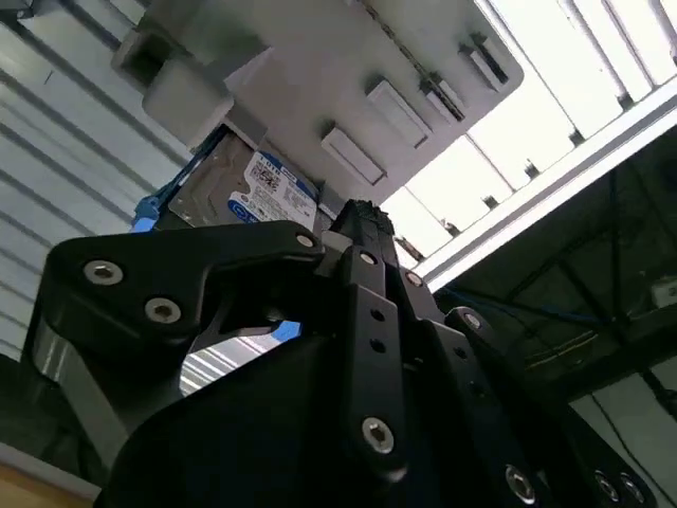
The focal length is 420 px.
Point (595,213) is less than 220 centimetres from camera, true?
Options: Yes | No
Yes
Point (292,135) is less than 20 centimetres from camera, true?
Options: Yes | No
No
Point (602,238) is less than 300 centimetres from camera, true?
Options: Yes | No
Yes
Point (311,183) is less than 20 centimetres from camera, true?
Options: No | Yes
No
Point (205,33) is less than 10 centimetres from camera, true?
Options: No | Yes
No
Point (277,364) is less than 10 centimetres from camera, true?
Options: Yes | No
Yes
